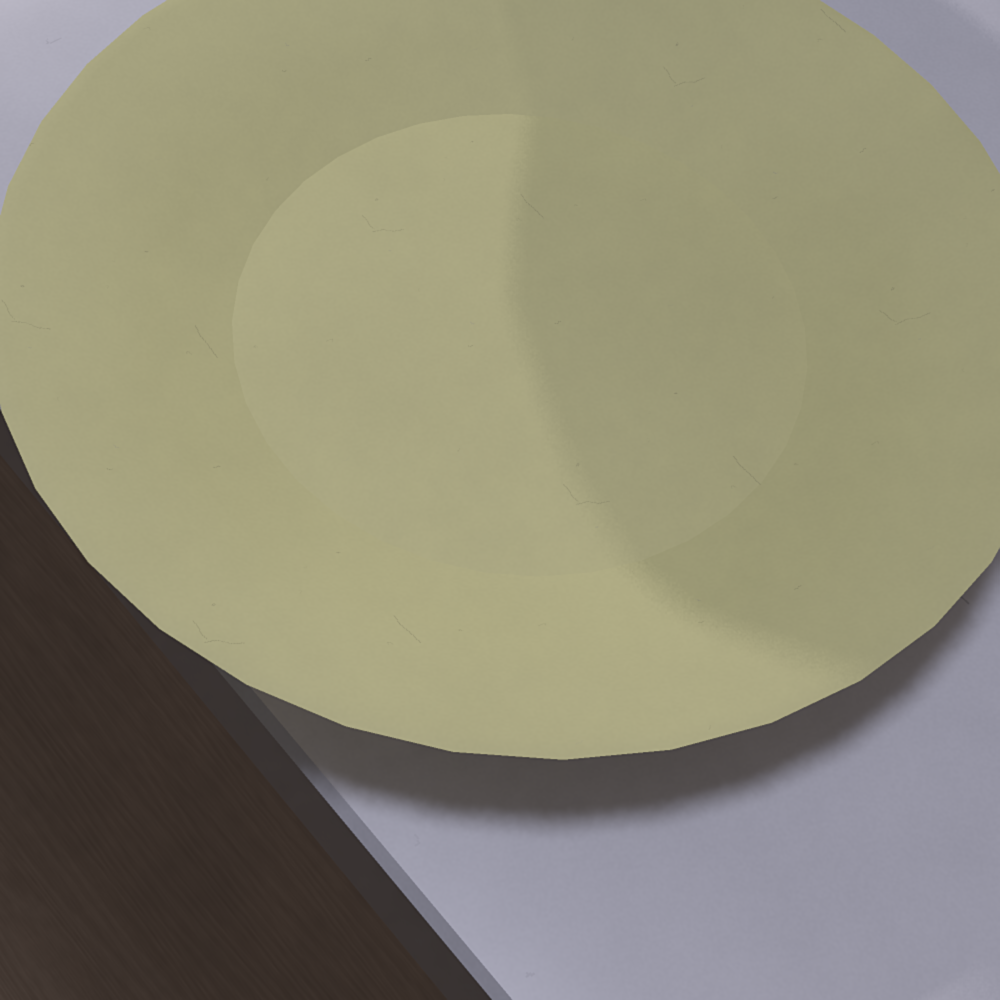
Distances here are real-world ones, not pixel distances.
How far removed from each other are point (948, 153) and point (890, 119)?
1.5cm

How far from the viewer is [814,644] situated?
277 mm

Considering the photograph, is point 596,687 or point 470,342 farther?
point 470,342

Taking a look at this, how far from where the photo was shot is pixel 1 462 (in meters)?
1.173

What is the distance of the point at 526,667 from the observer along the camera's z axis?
0.907 feet

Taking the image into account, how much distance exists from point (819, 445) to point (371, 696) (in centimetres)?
10.2

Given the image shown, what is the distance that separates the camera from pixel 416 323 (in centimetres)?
32.4

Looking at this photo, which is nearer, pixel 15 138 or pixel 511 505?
pixel 511 505

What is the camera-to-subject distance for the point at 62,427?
0.945 feet

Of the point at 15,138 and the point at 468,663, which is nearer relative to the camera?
the point at 468,663

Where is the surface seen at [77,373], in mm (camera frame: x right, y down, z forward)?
(-75, -22, 297)

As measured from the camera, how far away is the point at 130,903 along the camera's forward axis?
1.017m

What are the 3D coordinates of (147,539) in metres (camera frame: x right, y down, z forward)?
(-0.059, 0.007, 0.279)

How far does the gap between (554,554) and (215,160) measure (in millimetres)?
108

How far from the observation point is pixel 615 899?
0.890 feet

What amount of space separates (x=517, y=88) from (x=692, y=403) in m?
0.085

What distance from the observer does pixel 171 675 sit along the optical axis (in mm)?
1097
